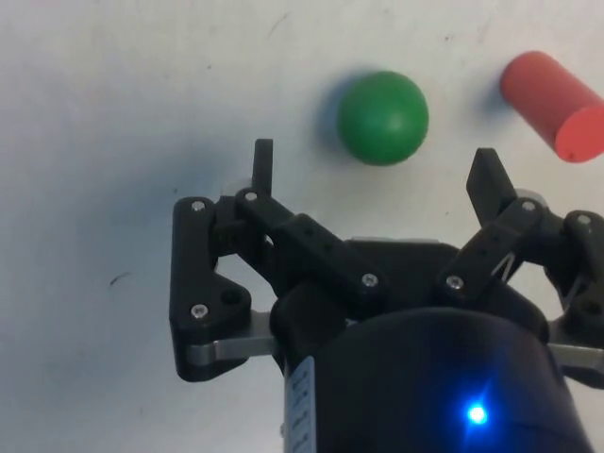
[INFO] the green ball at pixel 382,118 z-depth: 25.8cm
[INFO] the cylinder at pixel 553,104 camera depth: 25.5cm
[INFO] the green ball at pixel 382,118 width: 4.3cm
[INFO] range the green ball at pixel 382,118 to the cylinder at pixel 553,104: 7.5cm
